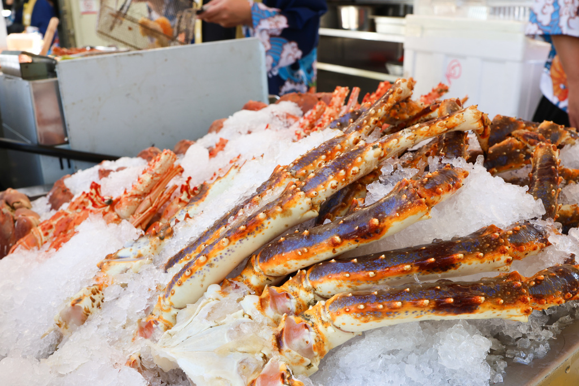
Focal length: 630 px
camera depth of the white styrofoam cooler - 2.36 m
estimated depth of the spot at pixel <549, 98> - 1.81 m
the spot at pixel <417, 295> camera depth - 0.72 m
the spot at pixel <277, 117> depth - 1.52 m
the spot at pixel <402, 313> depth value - 0.71 m
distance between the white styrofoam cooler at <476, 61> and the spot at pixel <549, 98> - 0.59 m
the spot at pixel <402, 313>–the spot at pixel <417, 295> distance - 0.03 m
